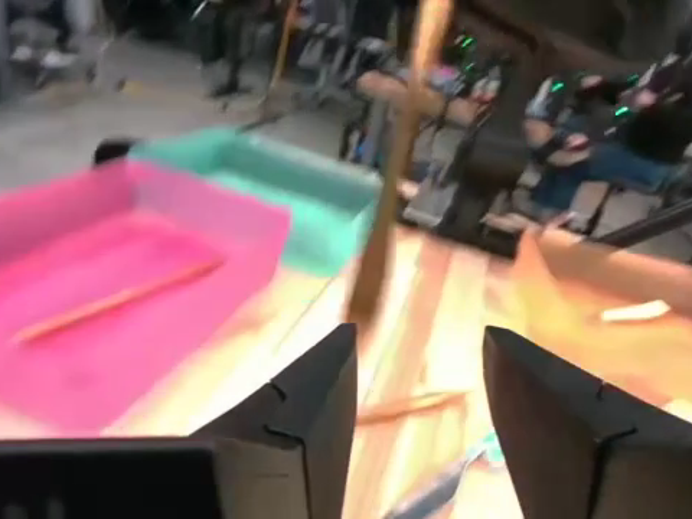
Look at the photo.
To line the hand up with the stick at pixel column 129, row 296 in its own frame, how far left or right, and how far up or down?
Left: 216mm and down: 100mm.
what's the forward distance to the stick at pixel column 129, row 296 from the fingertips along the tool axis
253mm.
